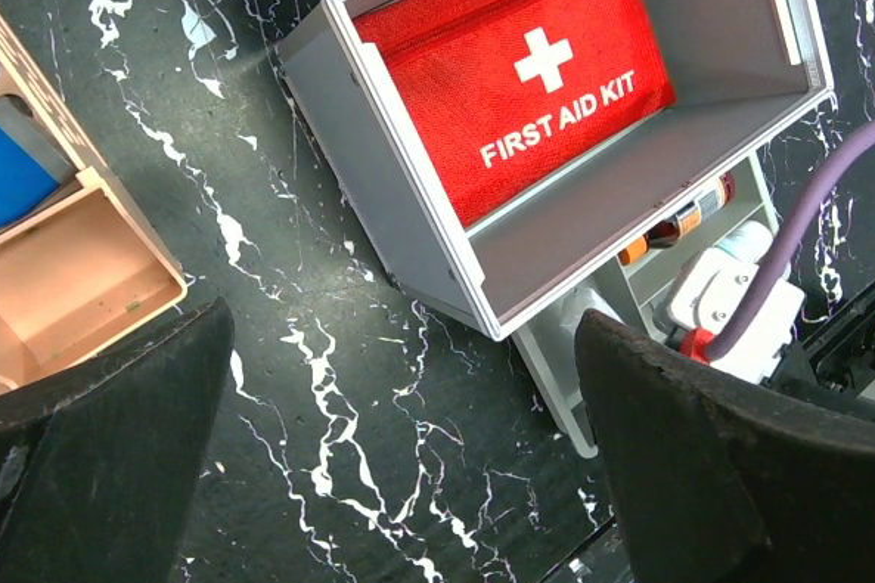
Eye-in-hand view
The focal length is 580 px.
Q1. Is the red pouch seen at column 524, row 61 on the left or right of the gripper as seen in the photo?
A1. right

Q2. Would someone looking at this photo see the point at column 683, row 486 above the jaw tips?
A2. no

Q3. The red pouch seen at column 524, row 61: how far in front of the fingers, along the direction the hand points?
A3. ~216 millimeters

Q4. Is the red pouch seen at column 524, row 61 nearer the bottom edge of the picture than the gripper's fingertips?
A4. no

